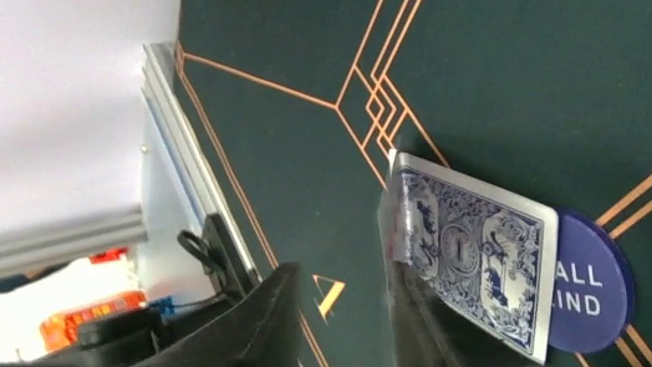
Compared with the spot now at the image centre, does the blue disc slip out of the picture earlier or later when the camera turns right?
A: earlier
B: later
B

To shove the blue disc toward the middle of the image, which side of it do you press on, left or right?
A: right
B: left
A

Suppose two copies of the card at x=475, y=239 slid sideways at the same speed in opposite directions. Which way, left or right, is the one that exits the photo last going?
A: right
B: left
B

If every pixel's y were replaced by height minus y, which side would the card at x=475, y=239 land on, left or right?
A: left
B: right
B

